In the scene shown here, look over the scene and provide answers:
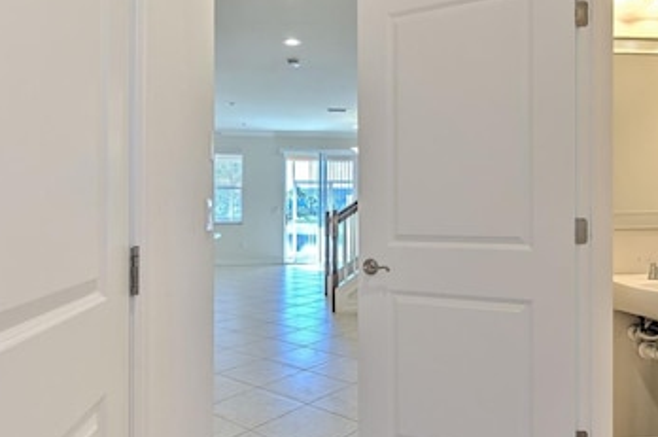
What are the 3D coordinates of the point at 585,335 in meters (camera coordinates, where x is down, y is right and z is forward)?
(0.39, 0.86, 1.61)

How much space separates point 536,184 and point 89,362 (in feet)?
4.69

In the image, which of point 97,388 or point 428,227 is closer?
point 97,388

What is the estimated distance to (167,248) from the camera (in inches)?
51.7

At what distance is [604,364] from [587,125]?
0.81m

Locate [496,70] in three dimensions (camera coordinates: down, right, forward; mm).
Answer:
(-531, 604, 1717)

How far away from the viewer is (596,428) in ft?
5.32

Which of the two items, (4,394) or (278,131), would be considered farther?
(278,131)

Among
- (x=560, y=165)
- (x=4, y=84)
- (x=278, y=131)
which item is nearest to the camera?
(x=4, y=84)

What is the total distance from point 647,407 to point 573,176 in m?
1.31

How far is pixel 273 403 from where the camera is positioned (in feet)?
9.74

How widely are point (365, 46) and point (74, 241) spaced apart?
59.4 inches

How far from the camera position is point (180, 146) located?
1.47 m

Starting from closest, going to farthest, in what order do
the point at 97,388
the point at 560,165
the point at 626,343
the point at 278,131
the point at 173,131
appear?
the point at 97,388
the point at 173,131
the point at 560,165
the point at 626,343
the point at 278,131

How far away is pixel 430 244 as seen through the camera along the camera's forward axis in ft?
6.04

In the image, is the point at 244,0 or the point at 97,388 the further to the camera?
the point at 244,0

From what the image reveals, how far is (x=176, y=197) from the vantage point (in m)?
1.41

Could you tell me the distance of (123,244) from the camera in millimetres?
1036

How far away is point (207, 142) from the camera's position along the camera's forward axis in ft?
6.31

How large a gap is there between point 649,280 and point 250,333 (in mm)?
3463

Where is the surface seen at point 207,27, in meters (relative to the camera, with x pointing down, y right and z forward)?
(-0.74, -0.47, 1.88)

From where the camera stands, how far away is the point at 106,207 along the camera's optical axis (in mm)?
938

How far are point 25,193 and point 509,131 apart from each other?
1.50 metres
